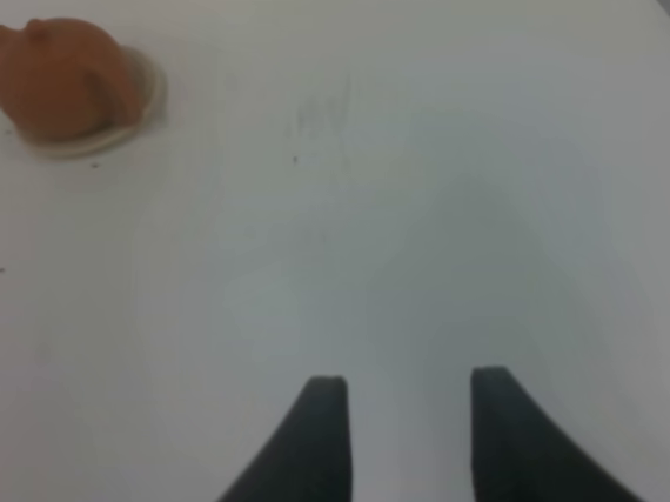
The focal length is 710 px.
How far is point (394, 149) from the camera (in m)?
0.472
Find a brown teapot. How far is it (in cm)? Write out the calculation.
Location: (68, 87)
Endpoints: (71, 19), (71, 140)
Apparent size = 140 − 19 = 121 px
Actual size ≈ 8.3 cm
Depth = focal length × actual size ÷ apparent size = 710 × 8.3 ÷ 121 = 48.7 cm
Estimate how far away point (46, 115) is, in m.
0.482
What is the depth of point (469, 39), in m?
0.528
